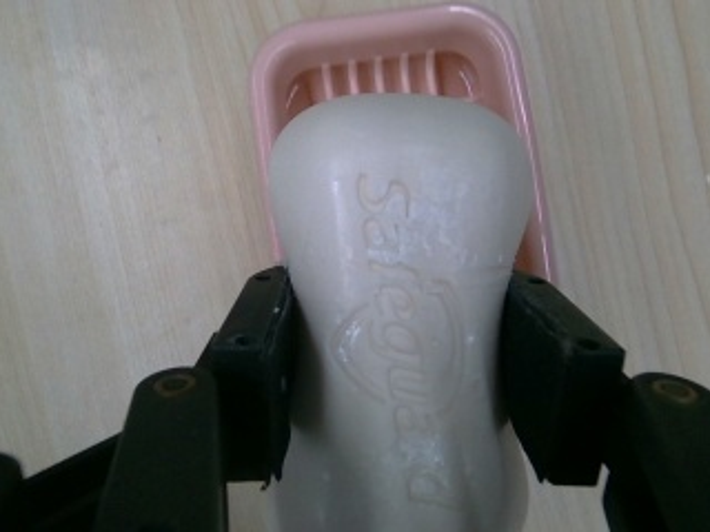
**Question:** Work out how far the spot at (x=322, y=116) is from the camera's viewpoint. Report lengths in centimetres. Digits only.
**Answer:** 7.5

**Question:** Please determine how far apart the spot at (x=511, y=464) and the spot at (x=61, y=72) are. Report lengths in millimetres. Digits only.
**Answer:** 193

